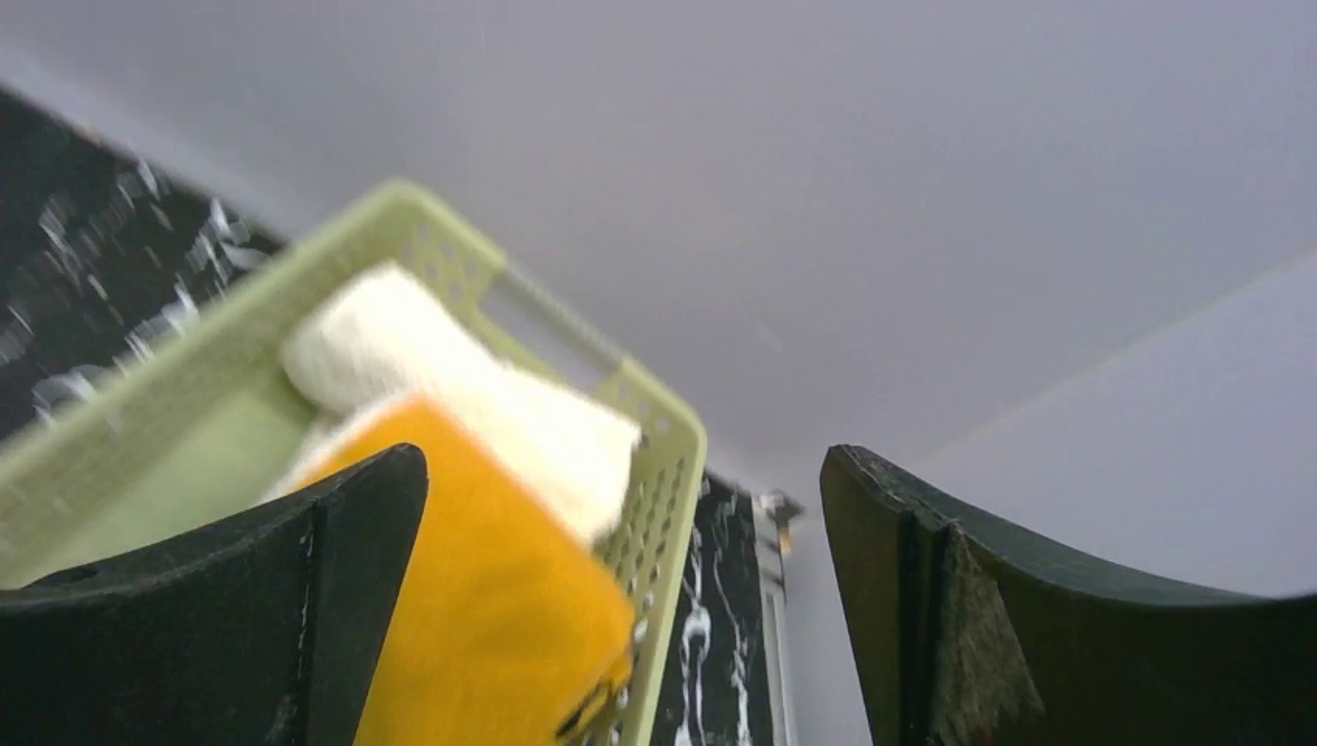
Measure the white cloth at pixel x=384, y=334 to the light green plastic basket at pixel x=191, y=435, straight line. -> That's roughly 87 millimeters.
